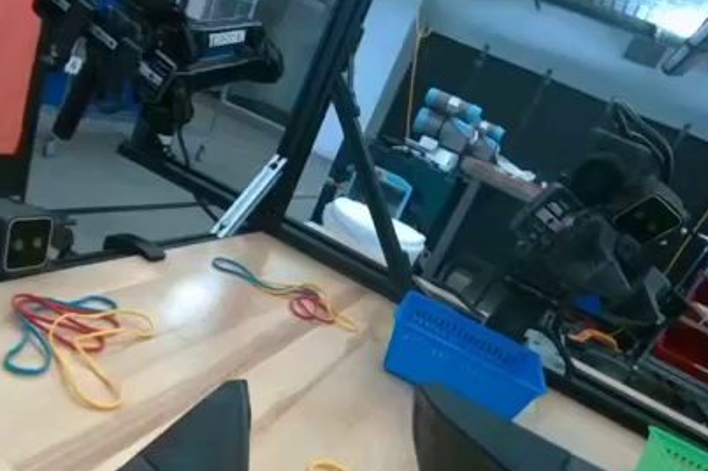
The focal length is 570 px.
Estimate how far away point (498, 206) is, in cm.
285.6
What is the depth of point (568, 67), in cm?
360.4
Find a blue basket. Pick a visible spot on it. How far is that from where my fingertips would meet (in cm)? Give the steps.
Where the fingertips would meet: pixel (333, 406), depth ≈ 10.9 cm
Blue basket: pixel (448, 352), depth ≈ 52.2 cm
Ahead = object depth − fingertip depth = 52.2 − 10.9 = 41.3 cm
Right of the fingertips ≈ 14.6 cm
Down from the fingertips ≈ 2.1 cm
Distance = √(ahead² + right² + down²) = √(41.3² + 14.6² + 2.1²) = 43.9 cm
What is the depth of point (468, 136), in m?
2.65
